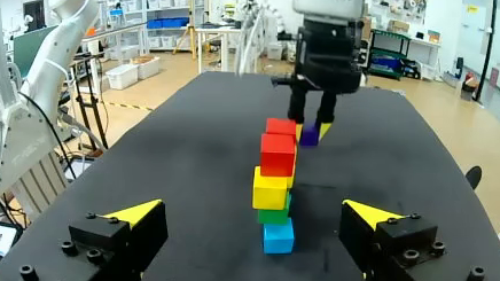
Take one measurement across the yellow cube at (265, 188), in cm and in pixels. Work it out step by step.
True size: about 3.0 cm
Edges: (253, 187), (286, 191)
Size in the image = sqrt((286 - 253)^2 + (191 - 187)^2) = 33 px
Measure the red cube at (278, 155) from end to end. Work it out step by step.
True size: about 3.9 cm
Edges: (278, 134), (278, 176)
Size in the image = 176 - 134 = 42 px
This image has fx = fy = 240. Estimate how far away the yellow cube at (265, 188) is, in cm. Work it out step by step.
Depth = focal length * true size / size in the image = 240 * 3.0 / 33 = 21.8 cm
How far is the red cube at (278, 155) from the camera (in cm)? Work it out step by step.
Depth = focal length * true size / size in the image = 240 * 3.9 / 42 = 22.3 cm
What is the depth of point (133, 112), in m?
2.24
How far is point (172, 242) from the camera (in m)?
0.24
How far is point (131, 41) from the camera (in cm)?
388.8
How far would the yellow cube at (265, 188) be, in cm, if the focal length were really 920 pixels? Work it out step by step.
Depth = focal length * true size / size in the image = 920 * 3.0 / 33 = 83.6 cm
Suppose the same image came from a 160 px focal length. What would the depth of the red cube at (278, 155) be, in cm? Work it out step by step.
Depth = focal length * true size / size in the image = 160 * 3.9 / 42 = 14.9 cm
